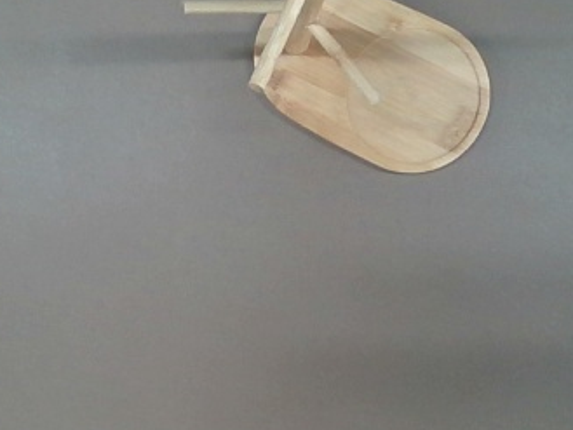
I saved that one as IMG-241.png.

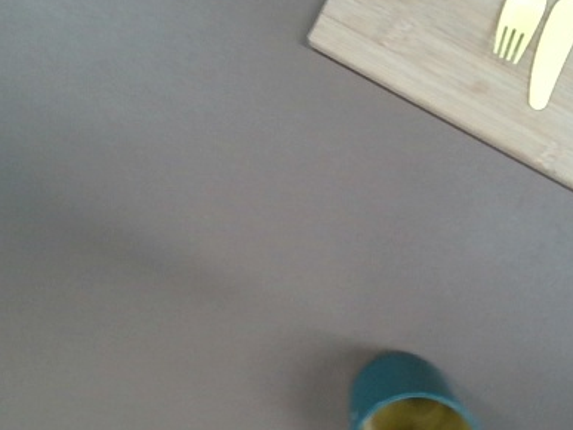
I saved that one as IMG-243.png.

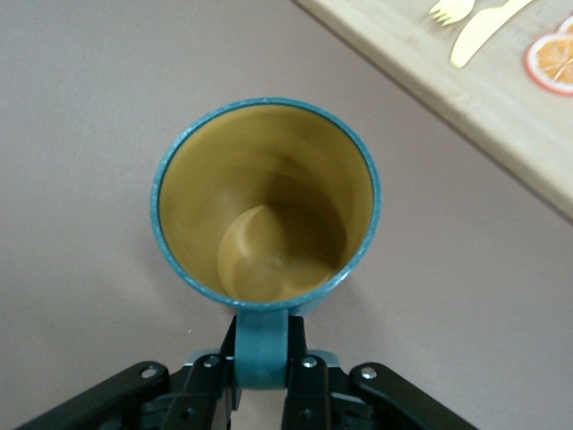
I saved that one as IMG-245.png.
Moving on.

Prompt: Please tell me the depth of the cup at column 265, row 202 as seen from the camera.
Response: 19.0 cm

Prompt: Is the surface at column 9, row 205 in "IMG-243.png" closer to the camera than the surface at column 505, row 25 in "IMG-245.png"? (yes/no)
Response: No

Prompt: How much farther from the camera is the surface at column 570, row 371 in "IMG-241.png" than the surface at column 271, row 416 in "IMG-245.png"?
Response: 46.3 cm

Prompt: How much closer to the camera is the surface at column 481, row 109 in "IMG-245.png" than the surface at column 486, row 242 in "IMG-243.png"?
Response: 15.5 cm

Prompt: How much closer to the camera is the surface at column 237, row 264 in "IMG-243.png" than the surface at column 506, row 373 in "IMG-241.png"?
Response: 21.7 cm

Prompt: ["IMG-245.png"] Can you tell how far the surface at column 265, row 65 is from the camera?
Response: 28.7 cm

